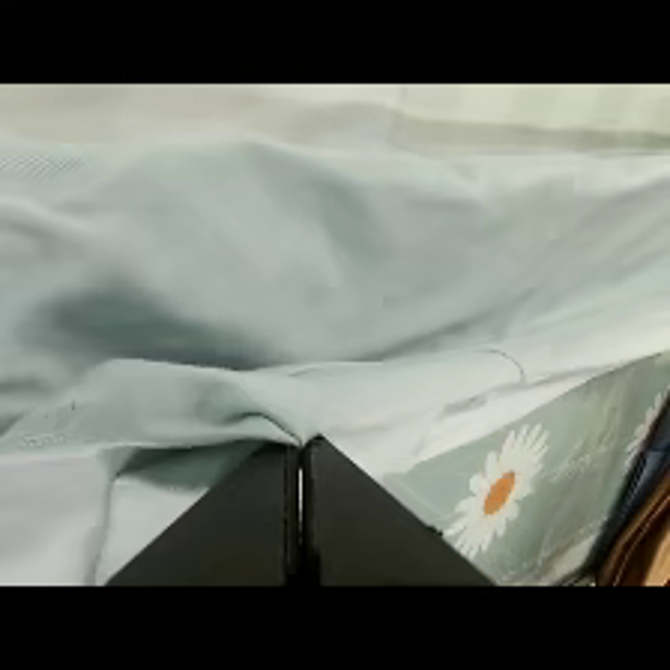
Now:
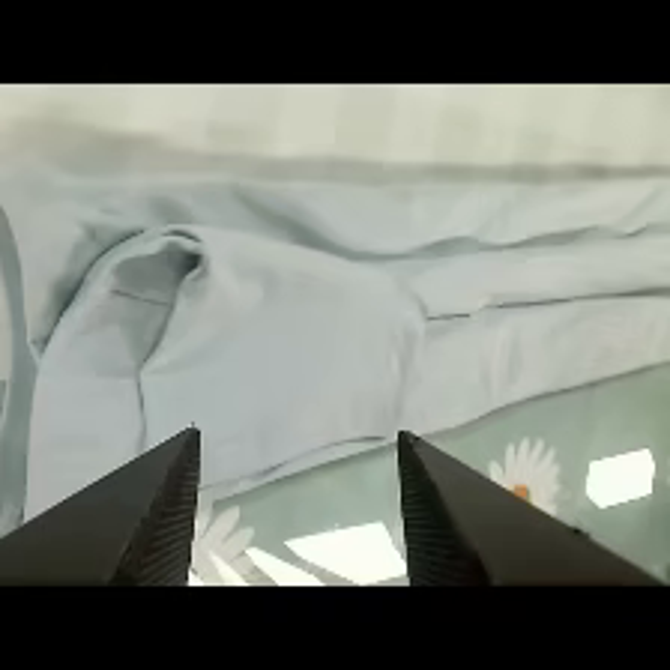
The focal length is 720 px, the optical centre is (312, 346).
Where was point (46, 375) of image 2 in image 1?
out of view
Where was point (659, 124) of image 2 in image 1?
out of view
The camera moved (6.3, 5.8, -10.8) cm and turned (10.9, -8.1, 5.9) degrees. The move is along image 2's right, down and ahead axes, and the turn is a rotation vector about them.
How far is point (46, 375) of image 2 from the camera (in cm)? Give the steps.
In image 1: out of view, so can't triangulate
Depth by eye ≈ 34.0 cm
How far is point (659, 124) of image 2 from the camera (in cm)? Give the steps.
In image 1: out of view, so can't triangulate
Depth by eye ≈ 57.5 cm
